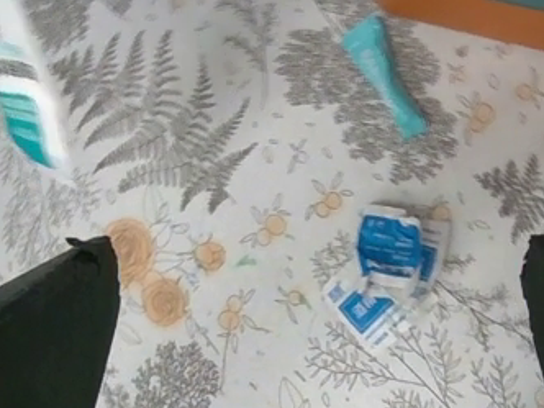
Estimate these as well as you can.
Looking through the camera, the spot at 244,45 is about 16.9 in away.
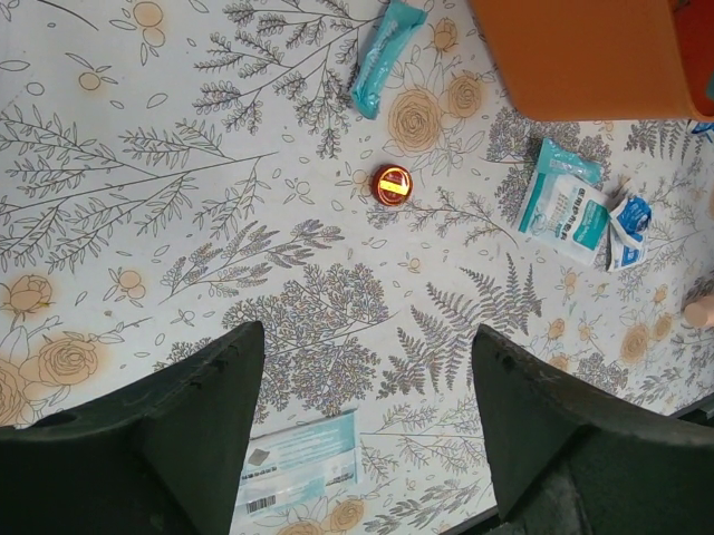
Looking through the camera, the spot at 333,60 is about 10.8 in away.
